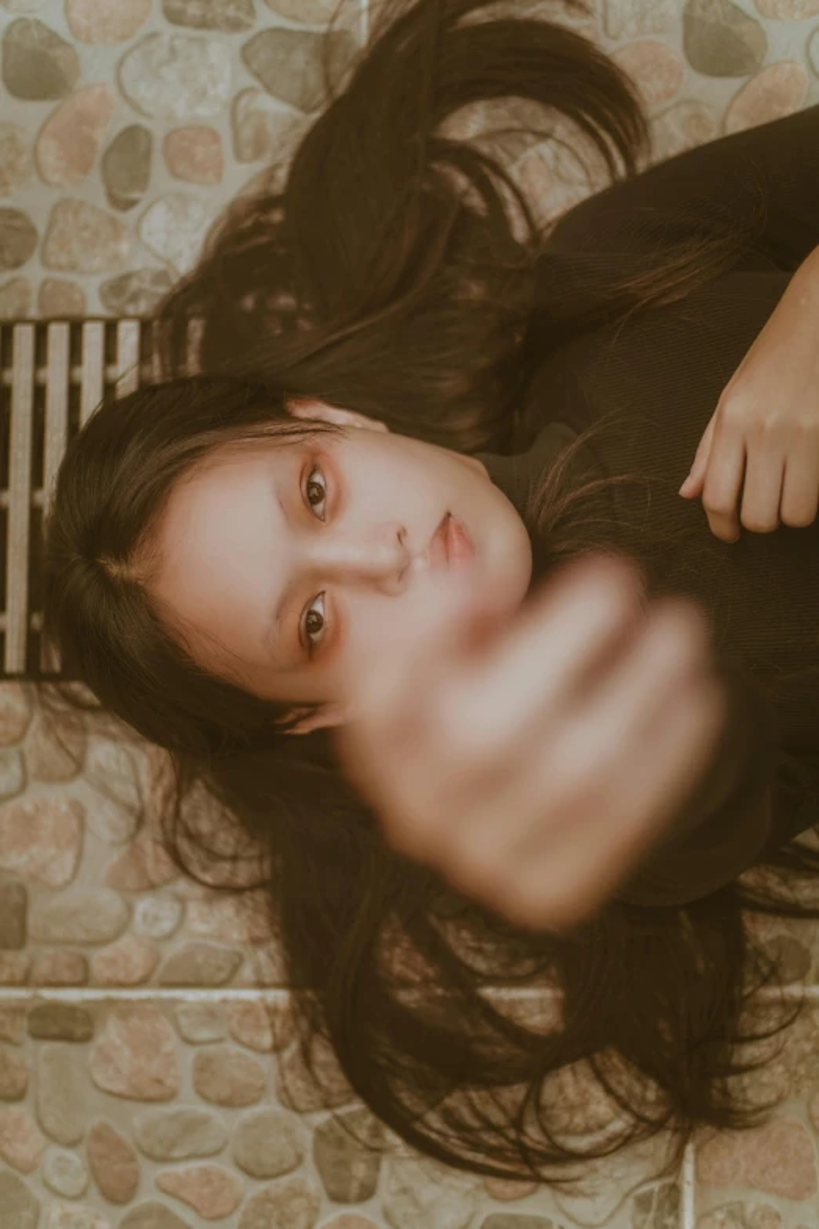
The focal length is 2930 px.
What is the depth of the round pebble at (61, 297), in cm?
153.4
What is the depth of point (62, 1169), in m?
1.500
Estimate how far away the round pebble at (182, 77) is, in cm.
153.1
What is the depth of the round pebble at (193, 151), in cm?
153.0
